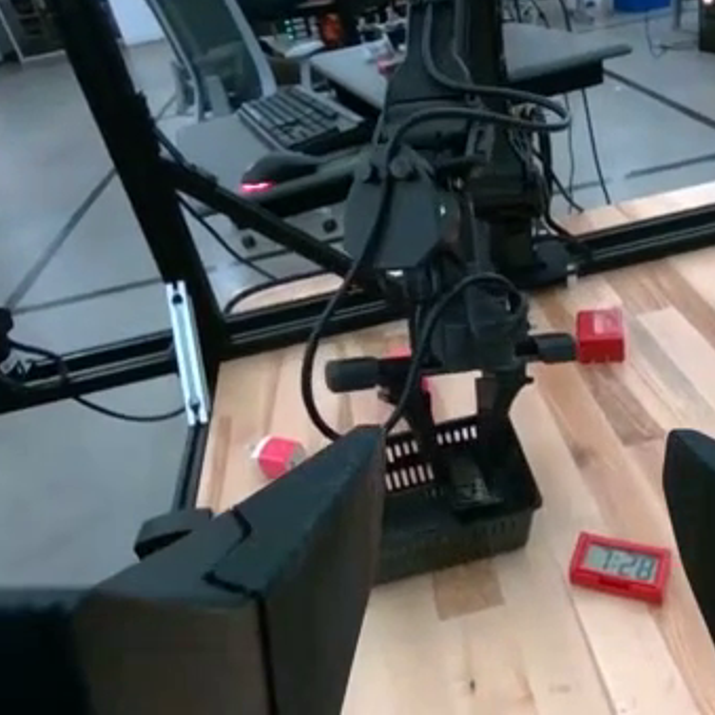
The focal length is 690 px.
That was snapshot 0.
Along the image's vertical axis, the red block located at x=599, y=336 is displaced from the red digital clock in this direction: up.
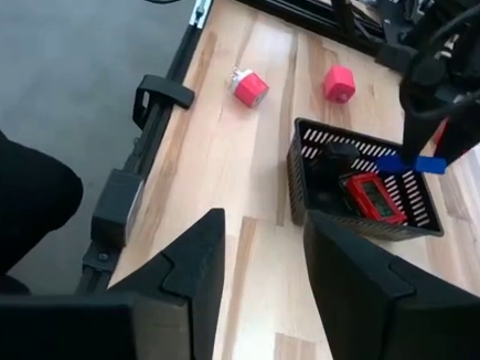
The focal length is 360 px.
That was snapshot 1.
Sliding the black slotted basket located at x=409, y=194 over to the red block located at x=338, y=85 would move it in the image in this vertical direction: up.
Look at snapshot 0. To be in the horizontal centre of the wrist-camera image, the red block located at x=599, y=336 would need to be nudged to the left.
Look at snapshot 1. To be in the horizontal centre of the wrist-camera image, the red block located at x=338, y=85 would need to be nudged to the left.
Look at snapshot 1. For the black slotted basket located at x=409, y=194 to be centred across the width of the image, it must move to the left.
